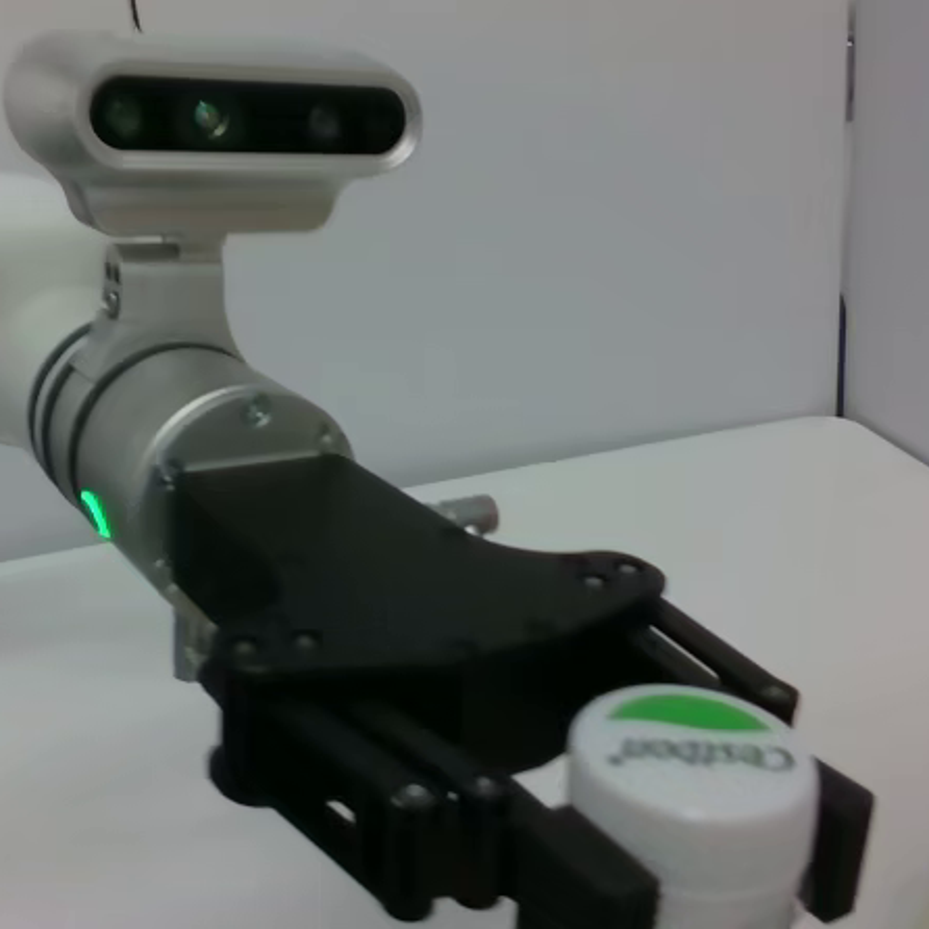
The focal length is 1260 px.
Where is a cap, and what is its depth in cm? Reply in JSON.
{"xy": [692, 765], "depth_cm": 15.2}
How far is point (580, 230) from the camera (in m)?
0.752
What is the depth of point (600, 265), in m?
0.763
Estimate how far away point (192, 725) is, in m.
0.579
